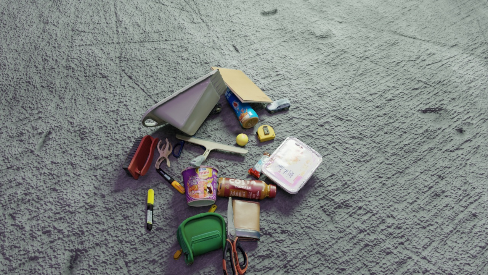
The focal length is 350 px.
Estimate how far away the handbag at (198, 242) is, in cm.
95.3
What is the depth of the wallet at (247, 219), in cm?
101.7
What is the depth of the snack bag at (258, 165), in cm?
112.3
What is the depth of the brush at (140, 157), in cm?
109.3
